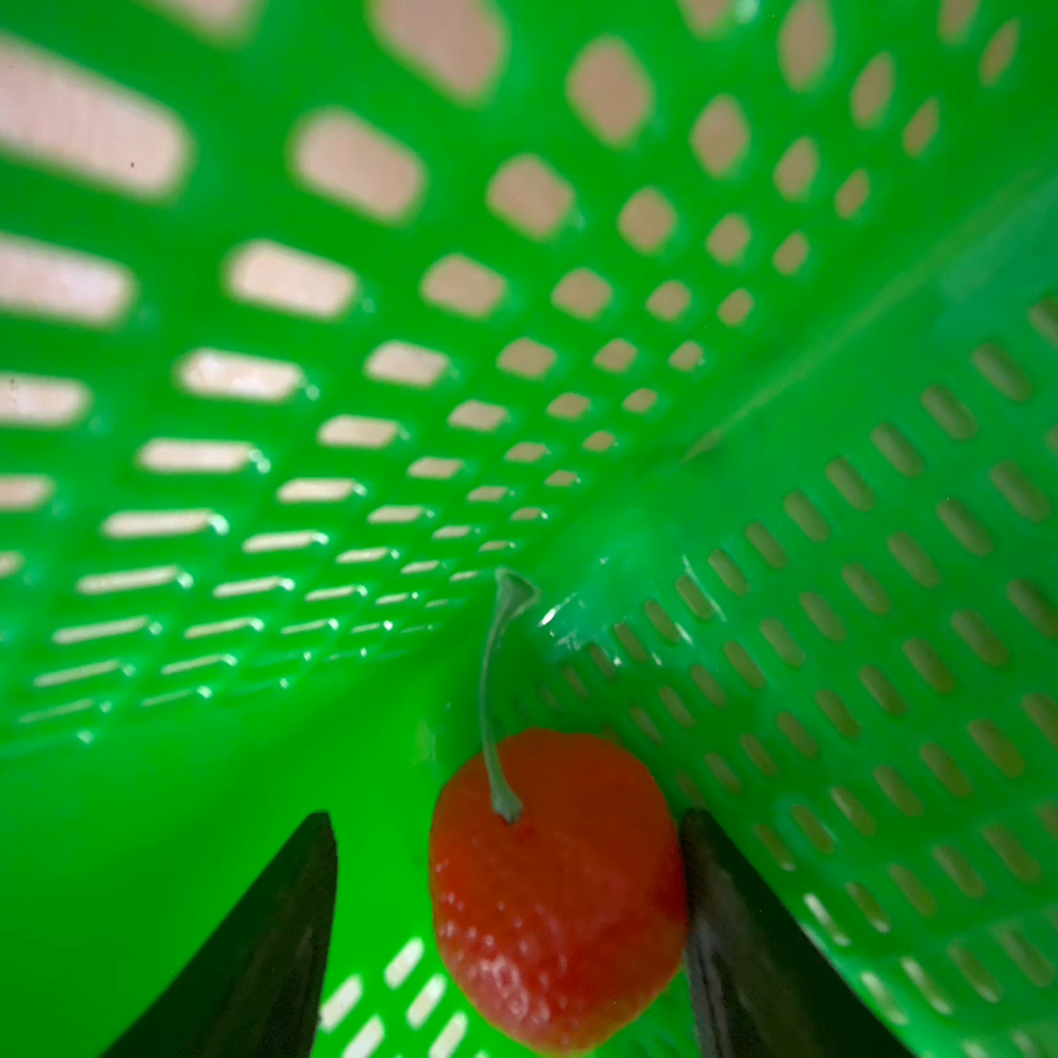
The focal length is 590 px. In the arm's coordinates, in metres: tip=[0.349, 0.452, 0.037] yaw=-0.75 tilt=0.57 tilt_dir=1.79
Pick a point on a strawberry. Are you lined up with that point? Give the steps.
Strawberry: pixel (557, 890)
Going straight down, the gripper lands at: (497, 857)
Offset right in the image ≈ 0.013 m
Offset up in the image ≈ 0.002 m
Image right, in the arm's axes = (cos(yaw), sin(yaw)) = (cos(-0.75), sin(-0.75)) = (0.732, -0.682)
Image up, in the arm's axes = (-sin(yaw), cos(yaw)) = (0.682, 0.732)
Move = offset right × image right + offset up × image up = 0.013 × (0.732, -0.682) + 0.002 × (0.682, 0.732) = (0.011, -0.007) m
Target = tip + move = (0.349, 0.452) + (0.011, -0.007) = (0.360, 0.445) m
Length of the move = √(0.011² + (-0.007)²) = 0.013 m
Lined up (within 0.02 m)? 0.013 < 0.02, so yes
